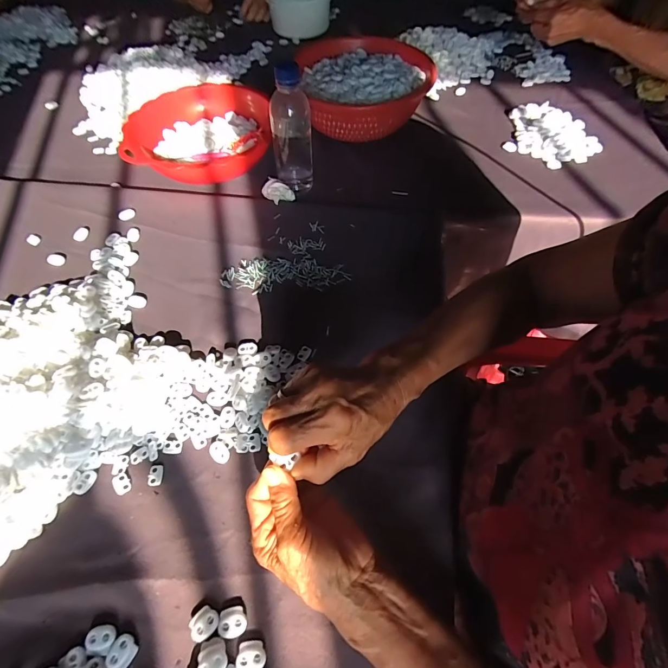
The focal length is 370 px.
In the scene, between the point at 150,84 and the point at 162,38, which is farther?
the point at 162,38

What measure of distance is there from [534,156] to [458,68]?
1.027ft

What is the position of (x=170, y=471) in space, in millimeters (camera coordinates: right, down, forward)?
(-160, 135, 364)

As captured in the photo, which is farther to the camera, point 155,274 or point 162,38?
point 162,38

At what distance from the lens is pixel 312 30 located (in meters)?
0.924

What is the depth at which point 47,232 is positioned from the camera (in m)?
0.540

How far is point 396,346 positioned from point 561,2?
0.820m

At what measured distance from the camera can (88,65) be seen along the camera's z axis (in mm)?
855

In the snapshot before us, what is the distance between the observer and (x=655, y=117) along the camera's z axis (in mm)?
722

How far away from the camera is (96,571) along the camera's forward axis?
1.042 feet

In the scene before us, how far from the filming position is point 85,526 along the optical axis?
1.106 ft

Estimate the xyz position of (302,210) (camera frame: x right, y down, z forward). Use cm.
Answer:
(-4.9, -19.0, 56.9)

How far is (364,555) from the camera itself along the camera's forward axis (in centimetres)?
26.7

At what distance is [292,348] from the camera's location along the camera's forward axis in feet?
1.427

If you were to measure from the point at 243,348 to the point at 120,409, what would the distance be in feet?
0.452

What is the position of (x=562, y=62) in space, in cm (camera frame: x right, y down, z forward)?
(50.5, -60.0, 82.1)

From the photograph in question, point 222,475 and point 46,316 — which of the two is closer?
point 222,475

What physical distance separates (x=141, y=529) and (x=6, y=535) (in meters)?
0.115

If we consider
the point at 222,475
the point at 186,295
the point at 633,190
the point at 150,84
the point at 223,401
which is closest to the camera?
the point at 222,475

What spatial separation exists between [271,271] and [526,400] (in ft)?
1.133

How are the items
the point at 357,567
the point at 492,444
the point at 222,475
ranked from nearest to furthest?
the point at 357,567, the point at 492,444, the point at 222,475

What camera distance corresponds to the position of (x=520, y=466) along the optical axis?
26.4 centimetres

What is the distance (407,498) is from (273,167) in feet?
1.728
